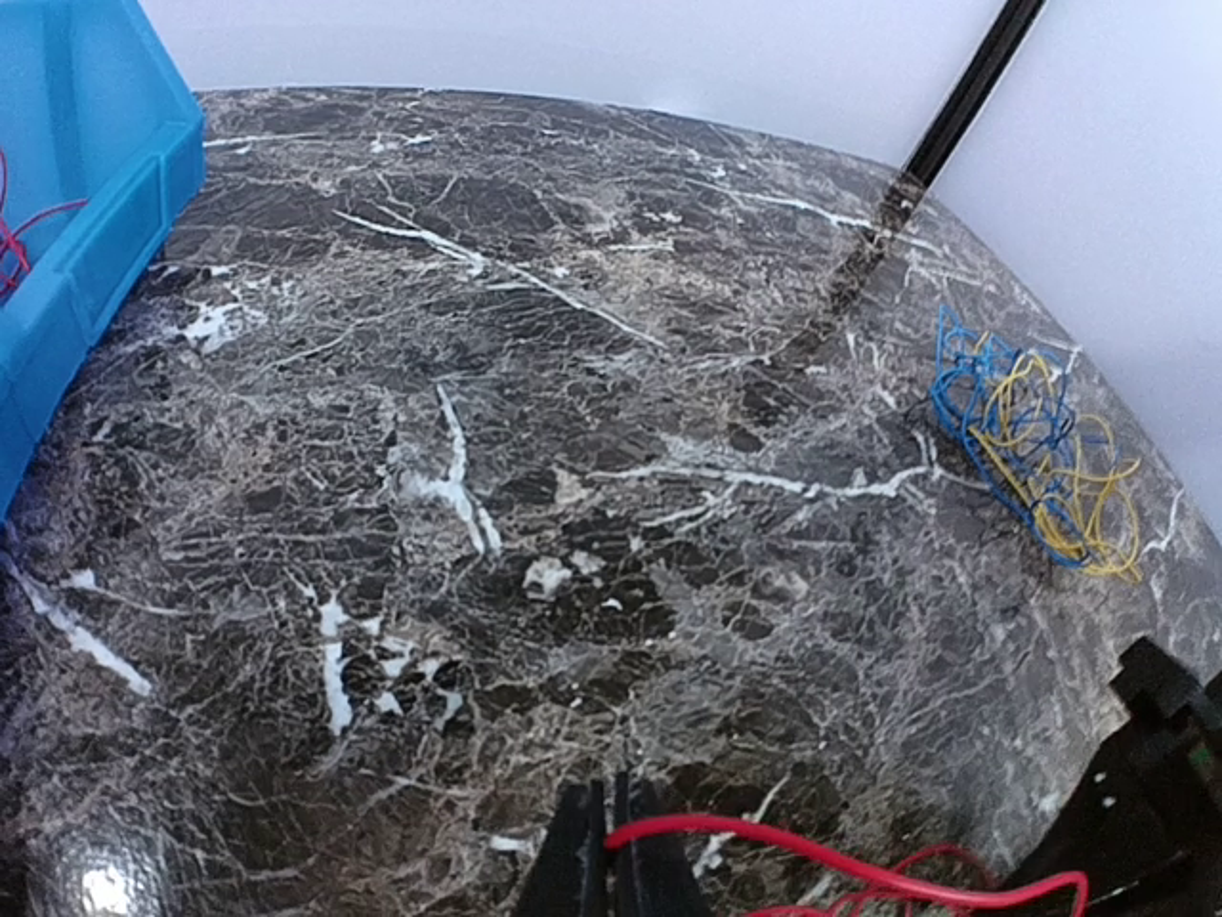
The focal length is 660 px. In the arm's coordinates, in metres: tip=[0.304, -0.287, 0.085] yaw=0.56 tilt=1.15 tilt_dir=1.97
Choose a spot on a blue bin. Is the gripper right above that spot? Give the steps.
Blue bin: at (100, 113)
Where the gripper would land: (515, 853)
Offset right in the picture: about -0.212 m
Offset up in the picture: about 0.213 m
Picture right, in the arm's axes = (cos(yaw), sin(yaw)) = (cos(0.56), sin(0.56)) = (0.847, 0.531)
Picture up, in the arm's axes = (-sin(yaw), cos(yaw)) = (-0.531, 0.847)
Move = offset right * picture right + offset up * picture up = -0.212 * (0.847, 0.531) + 0.213 * (-0.531, 0.847) = (-0.293, 0.068) m
New position = tip + move = (0.304, -0.287) + (-0.293, 0.068) = (0.011, -0.219) m
Length of the move = sqrt((-0.293)^2 + 0.068^2) = 0.301 m
Lined up (within 0.02 m)? 0.301 >= 0.02, so no
